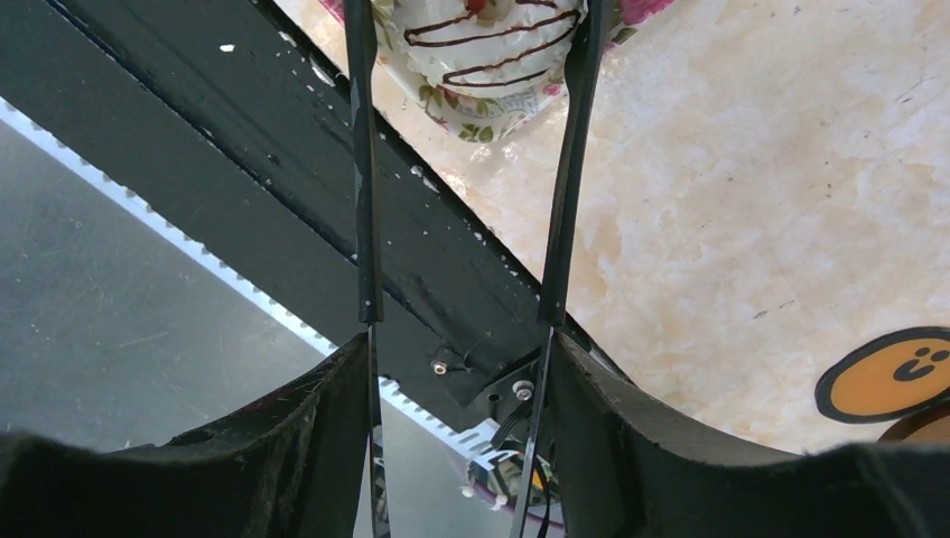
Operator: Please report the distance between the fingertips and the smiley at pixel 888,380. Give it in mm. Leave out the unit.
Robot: 309
